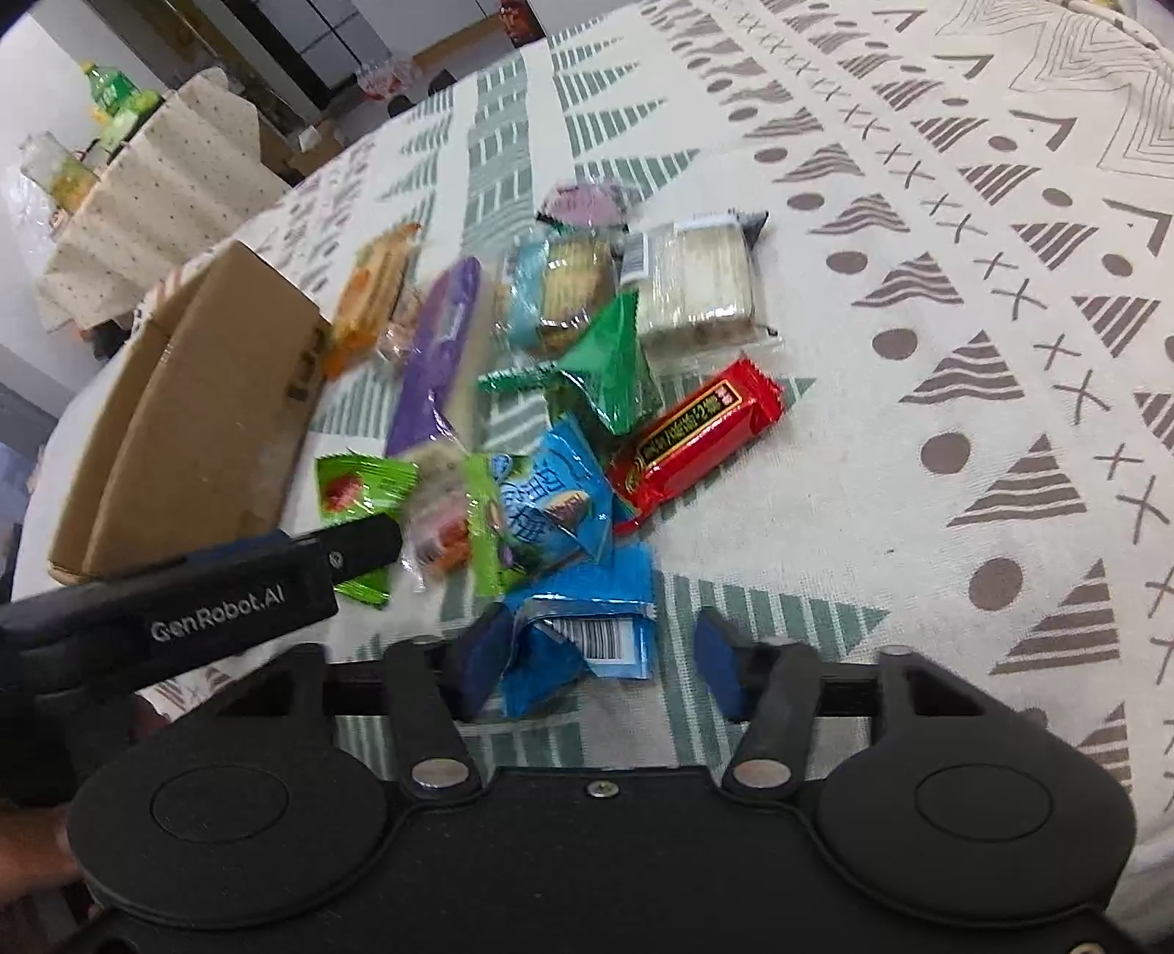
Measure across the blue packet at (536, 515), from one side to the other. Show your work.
Actual span ≈ 3.9 cm
Edges: (515, 455), (554, 566)
Span in pixels = √((554 − 515)² + (566 − 455)²) = 118 px
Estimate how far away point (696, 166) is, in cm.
25.6
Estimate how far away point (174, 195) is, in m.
0.615
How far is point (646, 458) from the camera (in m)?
0.175
